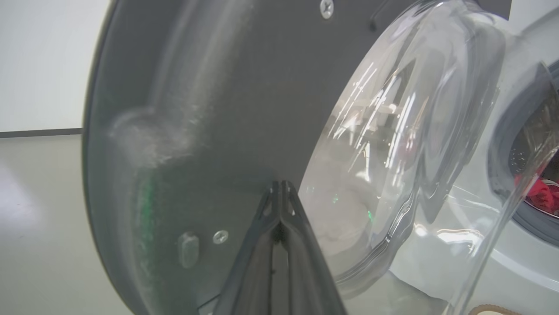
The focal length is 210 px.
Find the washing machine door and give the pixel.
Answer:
(197, 110)

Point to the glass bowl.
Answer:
(392, 153)

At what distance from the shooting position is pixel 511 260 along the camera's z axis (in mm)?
398
